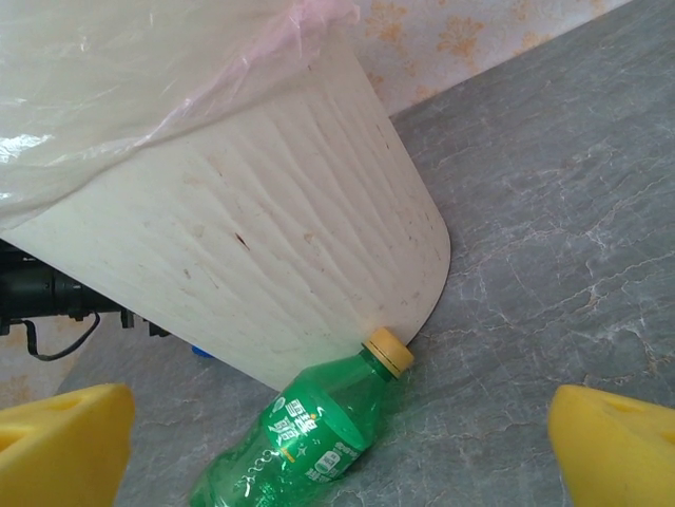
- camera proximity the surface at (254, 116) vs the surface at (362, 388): the surface at (254, 116)
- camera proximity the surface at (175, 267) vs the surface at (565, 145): the surface at (175, 267)
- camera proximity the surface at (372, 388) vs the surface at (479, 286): the surface at (372, 388)
